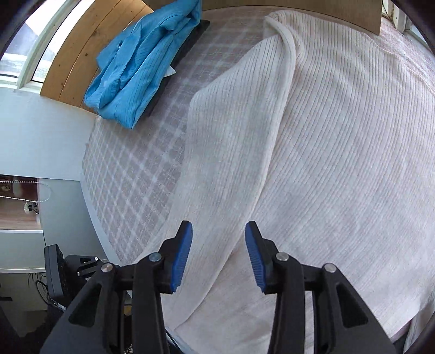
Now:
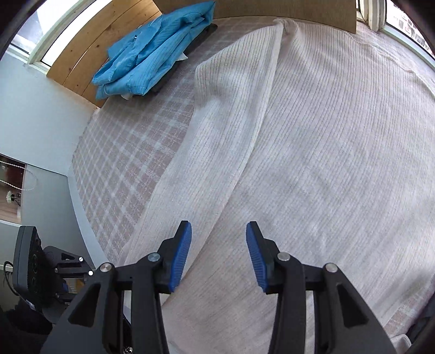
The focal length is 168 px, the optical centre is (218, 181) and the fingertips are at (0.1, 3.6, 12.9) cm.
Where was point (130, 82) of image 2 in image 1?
[117, 114]
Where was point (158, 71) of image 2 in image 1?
[144, 97]
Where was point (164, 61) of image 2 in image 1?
[148, 84]
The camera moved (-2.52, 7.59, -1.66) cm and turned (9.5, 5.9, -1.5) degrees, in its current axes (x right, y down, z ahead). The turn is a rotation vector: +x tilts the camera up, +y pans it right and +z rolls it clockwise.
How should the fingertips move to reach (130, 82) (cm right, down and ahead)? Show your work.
In image 1: (117, 114)
Lens distortion: too large to triangulate
Depth by eye ≈ 21.4 cm
Right of the camera ≈ -14.6 cm
Down from the camera ≈ -16.4 cm
Offset = (right, down, depth) - fingertips = (-14.6, -16.4, 21.4) - (0.1, 3.6, 12.9) = (-14.7, -20.0, 8.5) cm
Between the fingers? no
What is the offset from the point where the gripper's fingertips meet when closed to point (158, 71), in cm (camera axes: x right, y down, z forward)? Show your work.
In image 1: (144, 97)
Lens distortion: too large to triangulate
Depth by eye ≈ 22.1 cm
Right of the camera ≈ -10.0 cm
Down from the camera ≈ -18.2 cm
Offset = (right, down, depth) - fingertips = (-10.0, -18.2, 22.1) - (0.1, 3.6, 12.9) = (-10.1, -21.8, 9.2) cm
Between the fingers? no
